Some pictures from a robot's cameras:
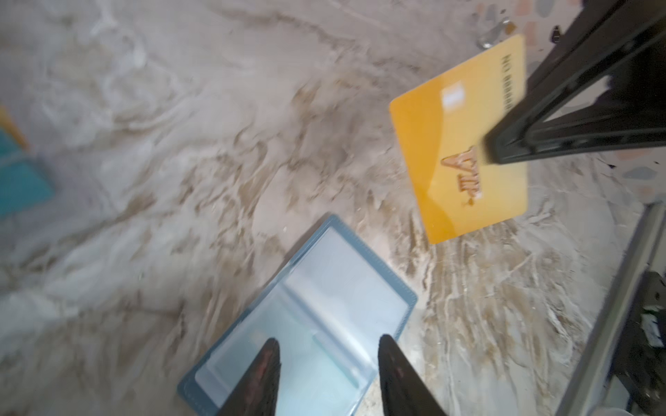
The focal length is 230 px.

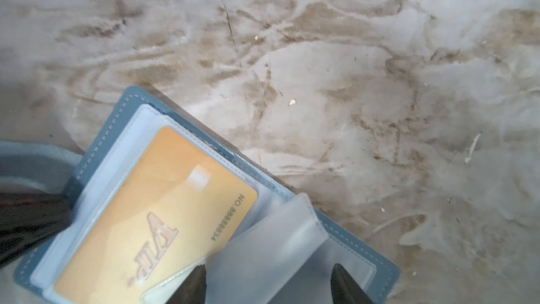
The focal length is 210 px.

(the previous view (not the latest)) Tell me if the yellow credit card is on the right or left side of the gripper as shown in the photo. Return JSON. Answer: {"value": "right"}
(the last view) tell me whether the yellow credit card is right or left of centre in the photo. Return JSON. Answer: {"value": "left"}
